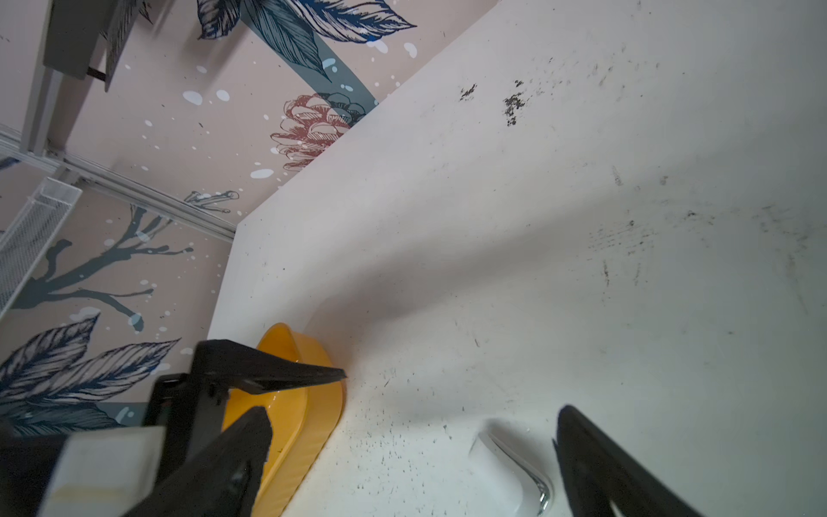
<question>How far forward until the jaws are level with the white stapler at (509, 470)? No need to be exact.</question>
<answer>Around 58 millimetres.</answer>
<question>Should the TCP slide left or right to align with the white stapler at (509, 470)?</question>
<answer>Right.</answer>
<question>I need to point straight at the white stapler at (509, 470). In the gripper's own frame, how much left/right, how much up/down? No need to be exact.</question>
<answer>Right: 71 millimetres and down: 135 millimetres.</answer>
